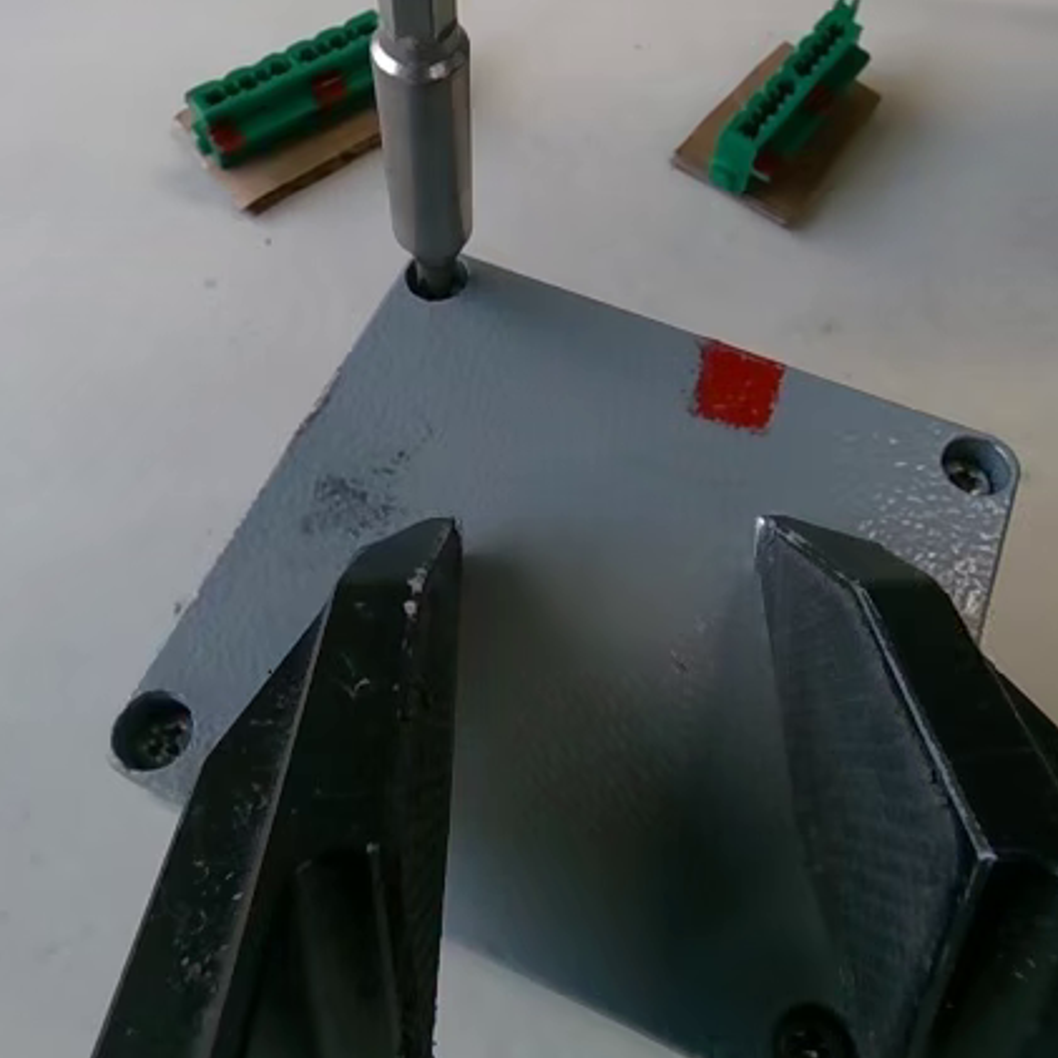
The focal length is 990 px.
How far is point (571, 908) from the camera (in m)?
0.088
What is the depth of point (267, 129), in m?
0.185
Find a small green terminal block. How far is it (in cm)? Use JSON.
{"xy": [265, 106], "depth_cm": 18.5}
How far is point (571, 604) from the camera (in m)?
0.100
